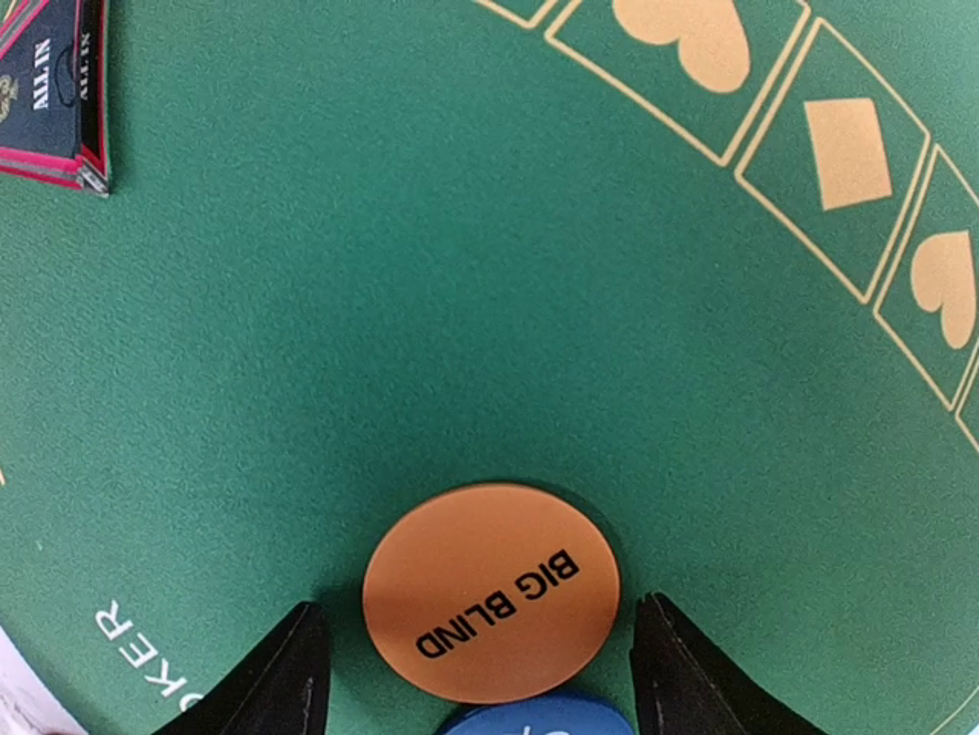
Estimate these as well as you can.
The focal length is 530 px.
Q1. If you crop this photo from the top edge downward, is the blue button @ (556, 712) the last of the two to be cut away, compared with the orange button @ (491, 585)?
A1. yes

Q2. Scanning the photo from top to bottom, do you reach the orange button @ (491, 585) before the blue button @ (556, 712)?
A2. yes

